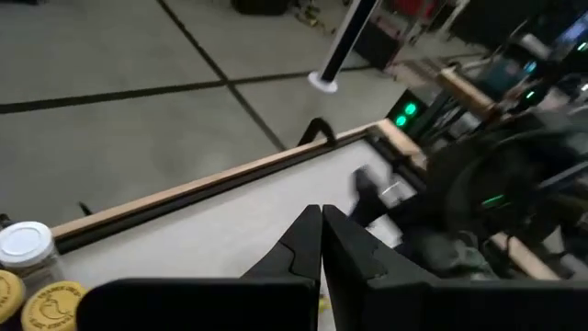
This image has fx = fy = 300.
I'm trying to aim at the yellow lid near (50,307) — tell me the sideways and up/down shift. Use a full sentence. To face the yellow lid near (50,307) head-on, the hand should translate 9.3 inches to the left and 6.2 inches down.
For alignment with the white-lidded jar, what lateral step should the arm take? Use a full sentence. Measured sideways from the fingers, the position of the white-lidded jar is 10.8 inches to the left.
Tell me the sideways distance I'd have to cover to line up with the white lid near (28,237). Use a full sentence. The lateral move that lines the hand up with the white lid near (28,237) is 11.2 inches to the left.
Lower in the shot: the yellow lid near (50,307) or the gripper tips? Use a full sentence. The yellow lid near (50,307) is lower in the shot.
